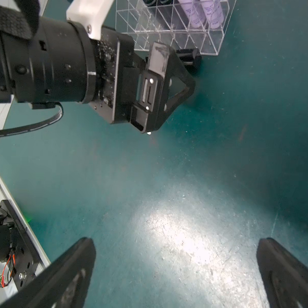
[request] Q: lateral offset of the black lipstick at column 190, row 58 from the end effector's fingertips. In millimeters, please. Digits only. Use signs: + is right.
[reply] 20
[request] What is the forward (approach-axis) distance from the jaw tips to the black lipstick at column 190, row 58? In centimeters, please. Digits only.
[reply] 17.0
